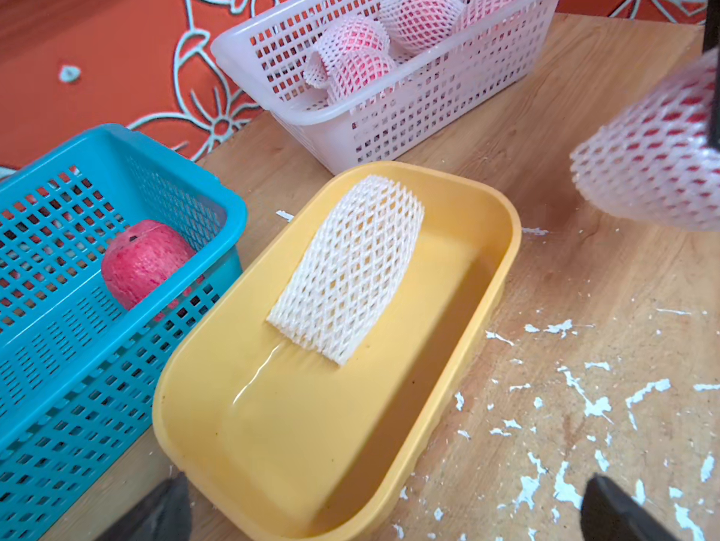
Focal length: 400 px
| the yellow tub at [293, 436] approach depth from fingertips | 13.3 centimetres |
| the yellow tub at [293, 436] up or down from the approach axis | down |
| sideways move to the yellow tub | 6.3 centimetres to the left |
